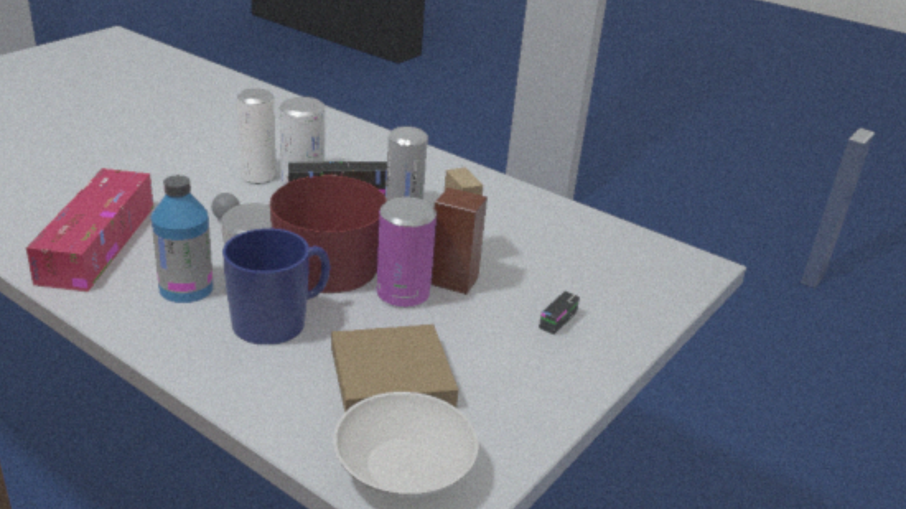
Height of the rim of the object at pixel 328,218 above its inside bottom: 8.9 cm
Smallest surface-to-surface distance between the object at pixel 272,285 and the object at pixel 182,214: 4.7 cm
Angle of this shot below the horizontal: 31°
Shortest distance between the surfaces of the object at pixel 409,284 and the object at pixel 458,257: 0.8 cm
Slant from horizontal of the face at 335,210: 85°
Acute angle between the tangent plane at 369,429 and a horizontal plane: 42°
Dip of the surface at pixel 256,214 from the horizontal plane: 0°
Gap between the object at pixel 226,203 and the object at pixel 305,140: 10.8 cm
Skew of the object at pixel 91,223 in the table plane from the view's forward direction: 2°
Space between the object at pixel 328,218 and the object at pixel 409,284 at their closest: 0.8 cm
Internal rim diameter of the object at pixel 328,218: 14.4 cm
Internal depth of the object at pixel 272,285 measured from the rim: 9.7 cm
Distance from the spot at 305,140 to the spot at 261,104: 8.1 cm
